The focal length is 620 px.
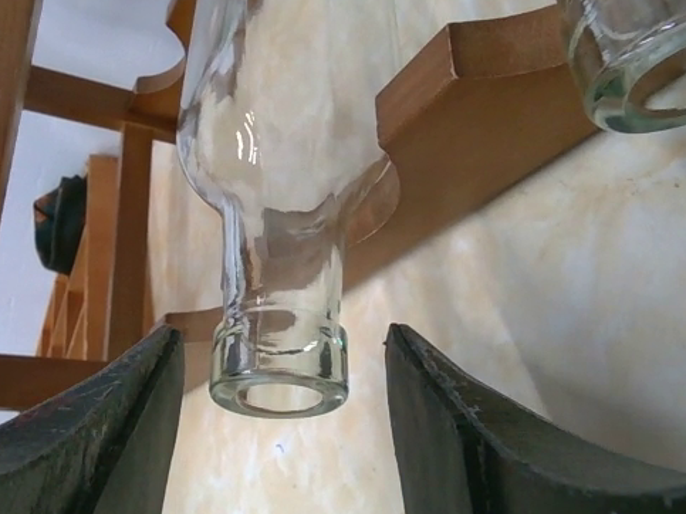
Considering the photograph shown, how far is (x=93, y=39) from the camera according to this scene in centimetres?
47.7

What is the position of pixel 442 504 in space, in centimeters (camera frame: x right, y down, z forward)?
(1.5, 3.9, 9.8)

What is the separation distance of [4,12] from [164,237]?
37.5 cm

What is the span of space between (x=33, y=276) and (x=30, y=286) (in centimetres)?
1.7

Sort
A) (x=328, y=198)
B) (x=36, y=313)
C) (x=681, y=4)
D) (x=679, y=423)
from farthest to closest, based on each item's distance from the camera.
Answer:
(x=36, y=313) > (x=328, y=198) > (x=679, y=423) > (x=681, y=4)

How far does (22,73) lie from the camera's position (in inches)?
4.11

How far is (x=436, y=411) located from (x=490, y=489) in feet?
0.084

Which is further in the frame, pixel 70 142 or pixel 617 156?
pixel 70 142

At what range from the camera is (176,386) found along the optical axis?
0.135 metres

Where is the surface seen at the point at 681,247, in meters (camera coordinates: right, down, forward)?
(0.065, -0.002, 0.122)

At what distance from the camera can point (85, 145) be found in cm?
54.6

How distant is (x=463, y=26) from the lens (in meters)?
0.124

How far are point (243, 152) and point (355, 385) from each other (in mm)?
99

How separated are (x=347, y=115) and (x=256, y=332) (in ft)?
0.179

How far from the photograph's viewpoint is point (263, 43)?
145 millimetres

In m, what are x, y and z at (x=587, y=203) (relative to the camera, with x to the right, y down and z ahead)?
(0.055, -0.012, 0.141)

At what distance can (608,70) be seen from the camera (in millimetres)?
91

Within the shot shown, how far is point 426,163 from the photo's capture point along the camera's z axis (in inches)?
5.72

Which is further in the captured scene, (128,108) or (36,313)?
(36,313)

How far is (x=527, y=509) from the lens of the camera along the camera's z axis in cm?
6.5

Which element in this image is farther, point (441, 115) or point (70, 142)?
point (70, 142)

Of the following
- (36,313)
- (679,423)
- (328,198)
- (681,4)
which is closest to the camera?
(681,4)

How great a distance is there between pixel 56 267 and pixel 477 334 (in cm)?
45.8
